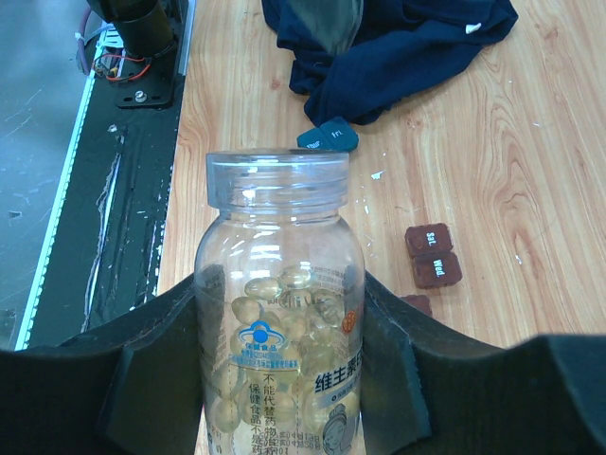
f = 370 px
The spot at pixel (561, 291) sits three hundred thirty-seven millimetres from the camera.
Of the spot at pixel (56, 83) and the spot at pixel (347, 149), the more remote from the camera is the spot at pixel (56, 83).
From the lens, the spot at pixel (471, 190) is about three hundred eighty-two millimetres away.
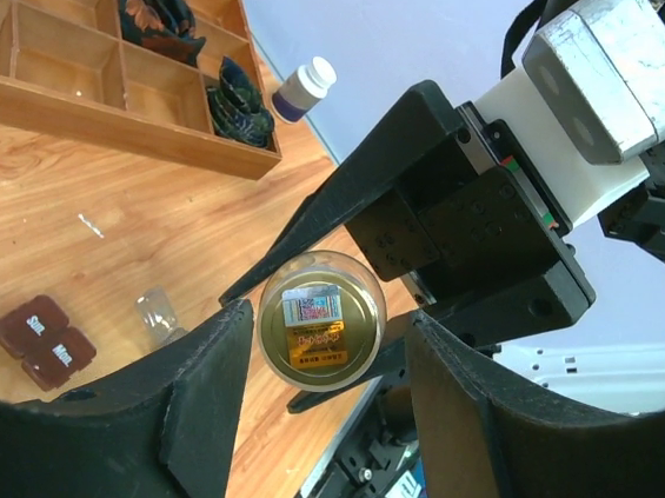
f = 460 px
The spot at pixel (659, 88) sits one hundred thirteen millimetres from the camera.
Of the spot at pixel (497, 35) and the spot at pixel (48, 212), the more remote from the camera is the spot at pixel (497, 35).
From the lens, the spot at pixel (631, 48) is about one hundred fourteen millimetres away.
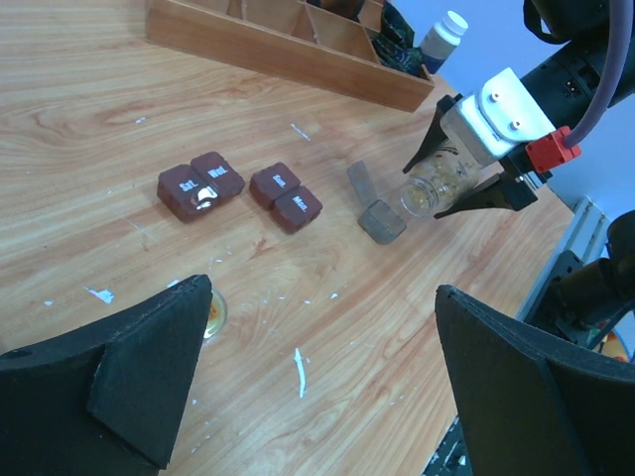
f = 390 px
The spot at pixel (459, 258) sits four hundred twenty-one millimetres from the camera.
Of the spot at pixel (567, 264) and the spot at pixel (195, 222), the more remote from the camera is the spot at pixel (567, 264).
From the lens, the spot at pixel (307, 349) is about two hundred eighty-two millimetres away.
